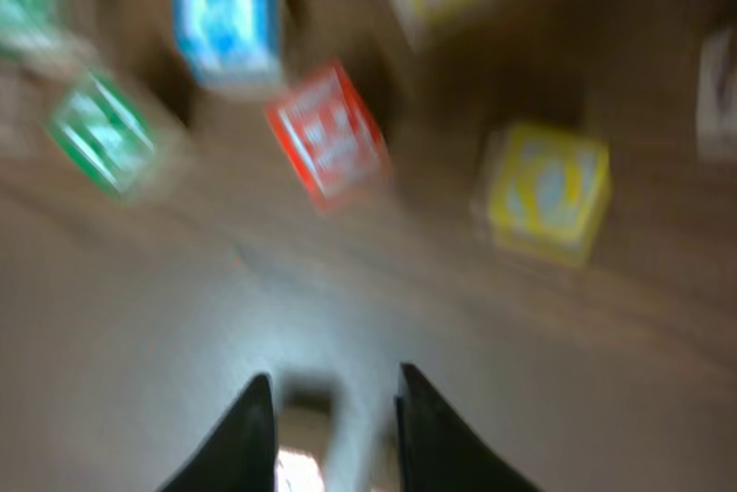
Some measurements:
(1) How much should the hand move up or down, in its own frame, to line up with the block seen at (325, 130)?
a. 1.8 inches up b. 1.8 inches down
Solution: a
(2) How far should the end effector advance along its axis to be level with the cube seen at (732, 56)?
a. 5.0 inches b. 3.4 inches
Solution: b
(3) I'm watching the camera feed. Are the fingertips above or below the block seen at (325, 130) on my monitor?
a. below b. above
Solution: a
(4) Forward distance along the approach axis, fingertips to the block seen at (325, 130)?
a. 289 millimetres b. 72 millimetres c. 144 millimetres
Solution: b
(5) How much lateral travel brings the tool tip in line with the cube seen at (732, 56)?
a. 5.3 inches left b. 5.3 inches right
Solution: b
